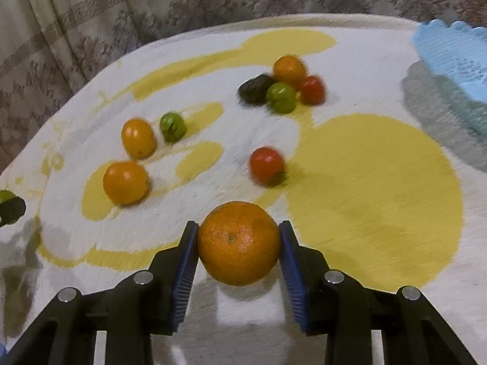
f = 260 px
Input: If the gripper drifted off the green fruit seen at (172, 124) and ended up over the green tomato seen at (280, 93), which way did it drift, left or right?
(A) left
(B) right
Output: B
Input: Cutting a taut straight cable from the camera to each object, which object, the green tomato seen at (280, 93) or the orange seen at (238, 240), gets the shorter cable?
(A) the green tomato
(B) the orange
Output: B
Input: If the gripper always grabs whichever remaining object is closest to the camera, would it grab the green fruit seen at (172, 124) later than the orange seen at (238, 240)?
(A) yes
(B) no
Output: A
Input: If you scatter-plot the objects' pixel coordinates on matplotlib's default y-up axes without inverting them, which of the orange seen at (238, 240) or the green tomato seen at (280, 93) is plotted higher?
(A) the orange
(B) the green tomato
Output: A
